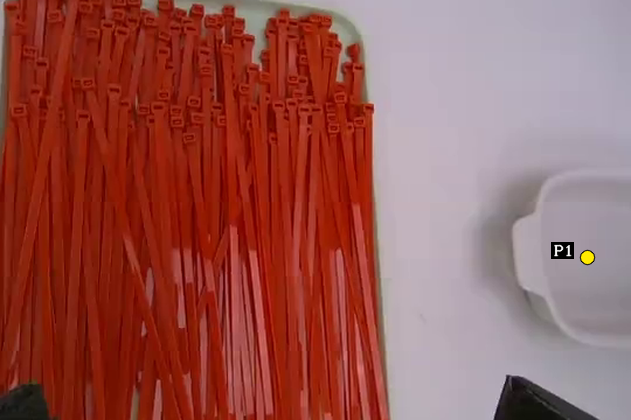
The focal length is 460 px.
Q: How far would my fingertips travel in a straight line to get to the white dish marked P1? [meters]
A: ~0.424 metres.
